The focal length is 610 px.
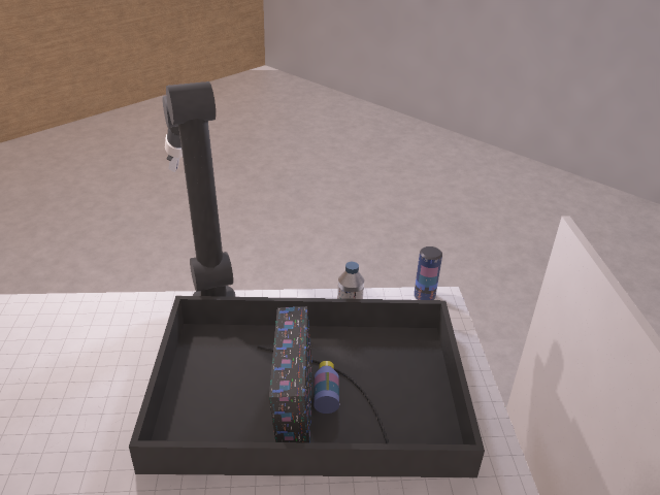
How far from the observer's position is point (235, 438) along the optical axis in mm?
1132

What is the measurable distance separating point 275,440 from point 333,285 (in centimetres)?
190.0

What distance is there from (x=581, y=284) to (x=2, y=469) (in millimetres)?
1204

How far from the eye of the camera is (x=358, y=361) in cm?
130.6

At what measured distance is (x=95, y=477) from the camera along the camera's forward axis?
3.476 feet

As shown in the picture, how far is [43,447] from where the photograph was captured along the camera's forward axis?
110.8cm

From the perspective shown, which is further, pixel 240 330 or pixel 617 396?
pixel 240 330

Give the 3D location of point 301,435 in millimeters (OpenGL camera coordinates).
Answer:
(-50, -330, -1077)

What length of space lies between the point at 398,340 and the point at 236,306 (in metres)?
0.367

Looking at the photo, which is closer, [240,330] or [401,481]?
[401,481]

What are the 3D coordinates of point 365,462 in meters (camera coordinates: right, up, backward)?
(0.061, -0.370, -1.056)

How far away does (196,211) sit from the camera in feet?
4.224

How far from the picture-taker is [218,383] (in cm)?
124.3

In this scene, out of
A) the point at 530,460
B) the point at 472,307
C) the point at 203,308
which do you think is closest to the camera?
the point at 203,308

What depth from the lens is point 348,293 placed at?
138.0cm

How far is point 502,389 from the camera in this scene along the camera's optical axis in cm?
245.2

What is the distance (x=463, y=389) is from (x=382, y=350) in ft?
0.763

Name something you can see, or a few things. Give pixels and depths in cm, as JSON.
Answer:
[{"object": "can", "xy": [428, 273], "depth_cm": 142.6}, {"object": "bottle", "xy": [326, 389], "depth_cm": 117.3}, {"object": "box", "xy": [291, 376], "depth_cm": 105.6}]
